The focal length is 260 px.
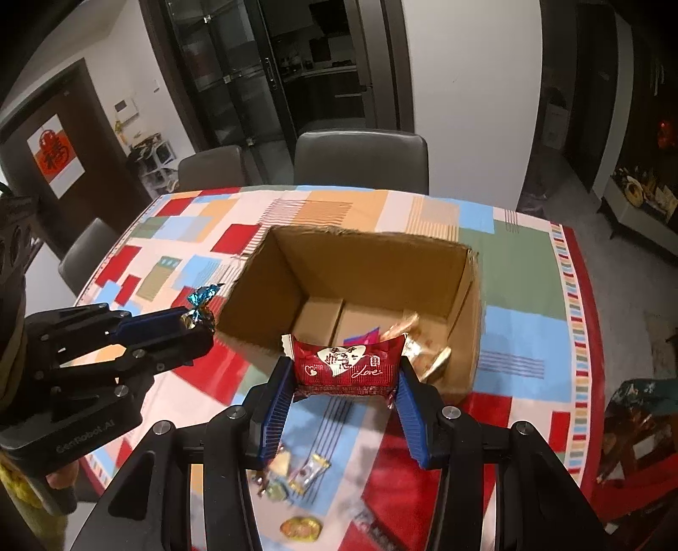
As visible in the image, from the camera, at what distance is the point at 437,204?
511 mm

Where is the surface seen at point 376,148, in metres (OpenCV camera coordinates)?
(0.081, -0.351, 0.570)

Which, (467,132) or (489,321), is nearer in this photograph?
(489,321)

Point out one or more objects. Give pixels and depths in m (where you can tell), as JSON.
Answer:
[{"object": "dark packet", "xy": [373, 526]}, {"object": "red snack packet", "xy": [348, 365], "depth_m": 0.108}]

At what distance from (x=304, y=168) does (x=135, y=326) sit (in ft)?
2.17

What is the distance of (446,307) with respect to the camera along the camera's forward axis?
0.32 meters

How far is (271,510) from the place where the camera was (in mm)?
237

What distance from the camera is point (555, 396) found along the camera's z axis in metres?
0.25

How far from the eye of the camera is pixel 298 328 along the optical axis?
38.1 centimetres

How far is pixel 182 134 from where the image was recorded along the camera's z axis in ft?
4.71

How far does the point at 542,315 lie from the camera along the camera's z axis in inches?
12.86

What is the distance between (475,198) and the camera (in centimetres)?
124.4

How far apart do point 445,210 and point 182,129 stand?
1.96 metres

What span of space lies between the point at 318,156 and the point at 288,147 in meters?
1.02

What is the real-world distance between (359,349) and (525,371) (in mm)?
315

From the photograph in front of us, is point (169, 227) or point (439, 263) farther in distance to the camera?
point (169, 227)

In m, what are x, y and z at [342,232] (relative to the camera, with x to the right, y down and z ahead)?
(0.000, -0.064, 0.275)

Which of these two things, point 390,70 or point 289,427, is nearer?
point 289,427
